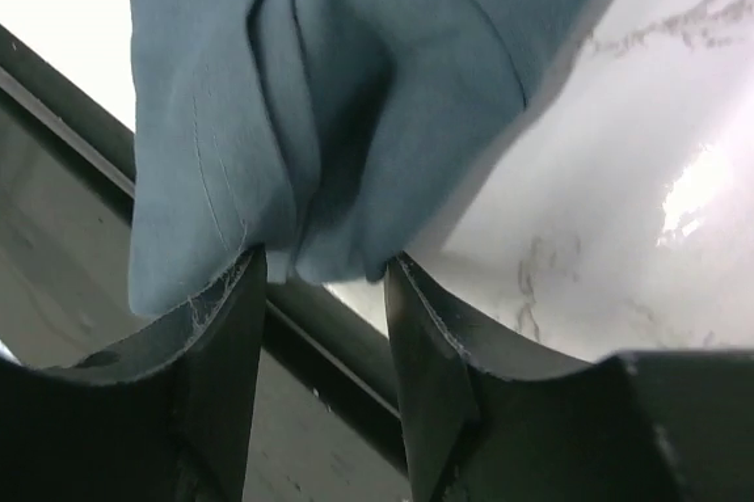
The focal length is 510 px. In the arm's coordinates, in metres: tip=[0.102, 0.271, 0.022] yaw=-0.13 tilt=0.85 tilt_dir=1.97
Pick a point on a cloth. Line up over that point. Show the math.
Cloth: pixel (344, 30)
Spot straight below the gripper: (325, 260)
Error right in the image ~ 0.011 m
Error up in the image ~ 0.062 m
Image right, in the arm's axes = (cos(yaw), sin(yaw)) = (cos(-0.13), sin(-0.13)) = (0.992, -0.130)
Image up, in the arm's axes = (-sin(yaw), cos(yaw)) = (0.130, 0.992)
Move = error right * image right + error up * image up = 0.011 * (0.992, -0.130) + 0.062 * (0.130, 0.992) = (0.019, 0.060) m
Goal = tip + move = (0.102, 0.271) + (0.019, 0.060) = (0.121, 0.331) m
Length of the move = sqrt(0.019**2 + 0.060**2) = 0.063 m
Lined up to begin with (within 0.02 m)? 0.063 >= 0.02, so no
